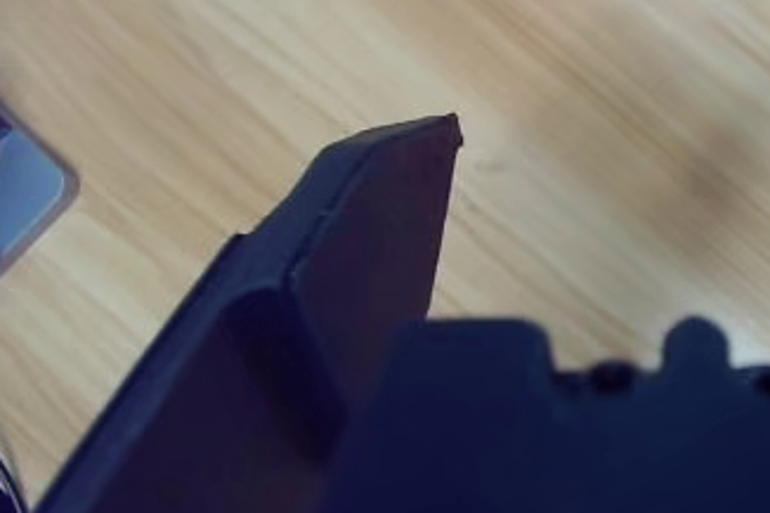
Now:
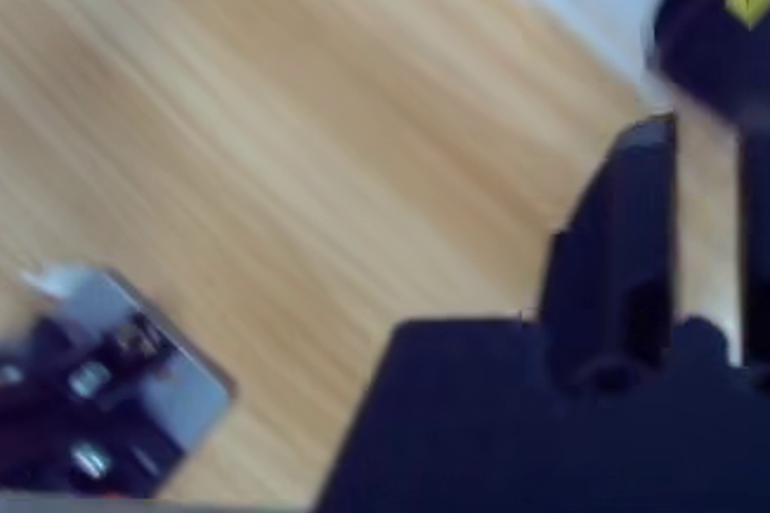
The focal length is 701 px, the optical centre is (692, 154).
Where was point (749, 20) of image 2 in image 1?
out of view
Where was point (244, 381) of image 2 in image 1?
[86, 168]
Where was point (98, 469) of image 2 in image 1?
out of view
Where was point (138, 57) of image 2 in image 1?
out of view
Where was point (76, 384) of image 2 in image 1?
out of view
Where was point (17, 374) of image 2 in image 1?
out of view
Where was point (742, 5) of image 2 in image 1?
out of view
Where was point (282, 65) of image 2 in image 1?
out of view
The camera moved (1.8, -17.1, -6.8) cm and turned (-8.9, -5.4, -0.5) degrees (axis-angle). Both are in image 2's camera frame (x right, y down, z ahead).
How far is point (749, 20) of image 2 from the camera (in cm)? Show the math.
Same point in image 1: out of view, so can't triangulate
Depth: about 22.9 cm
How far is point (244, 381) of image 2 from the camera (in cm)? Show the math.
Same point in image 1: (86, 168)
Lens distortion: small
Without the rotation = (86, 168) rotated by (8.9, 5.4, 0.5) degrees = (189, 57)
Shift in y = 57 - 381 = -324 px
Pixels from centre = 57 - 154 = -97 px
Depth = (focal length * move down - pixels from centre * move ahead) / shift = (701 * (-17.1) - (-97) * (-6.8)) / (-324) = (-11987.1 - 659.6) / (-324) = -12646.7 / (-324) = 39.0 cm
